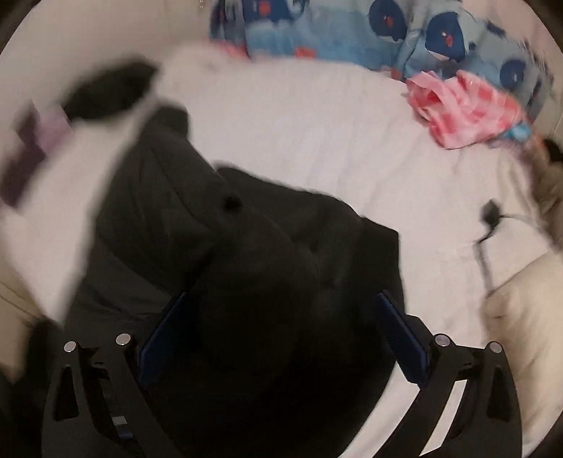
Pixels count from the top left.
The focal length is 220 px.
Depth of the spot at pixel (305, 163) from the viewer?
The distance from the camera to the spot at pixel (305, 163) is 46.6cm.
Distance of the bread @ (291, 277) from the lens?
I don't see any bread in this image.
Do you have the white bed in sight? Reply YES or NO.
YES.
